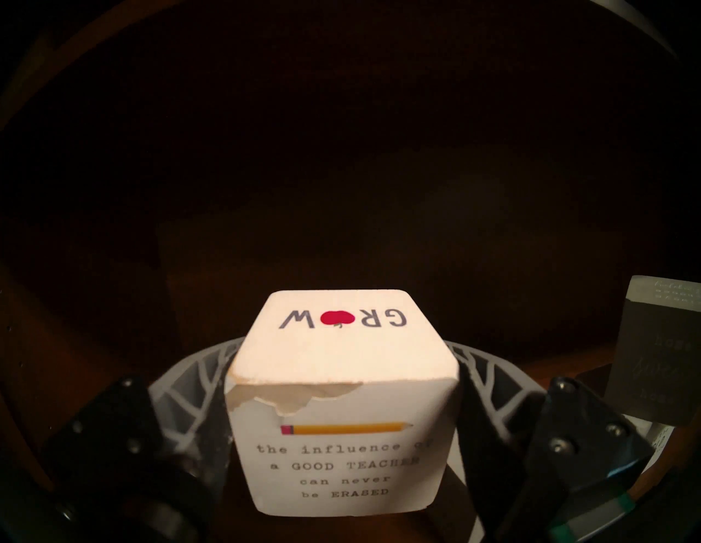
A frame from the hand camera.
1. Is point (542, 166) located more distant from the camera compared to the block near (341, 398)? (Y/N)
Y
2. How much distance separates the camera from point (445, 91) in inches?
about 11 in
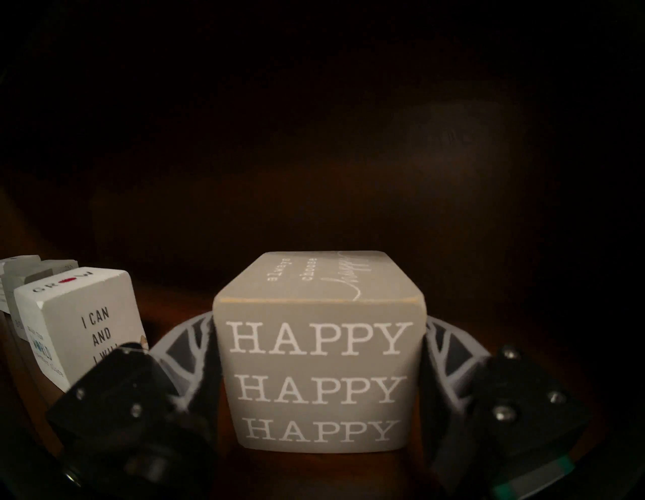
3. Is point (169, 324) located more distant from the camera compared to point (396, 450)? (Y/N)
Y
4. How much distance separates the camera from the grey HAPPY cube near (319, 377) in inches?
about 3 in
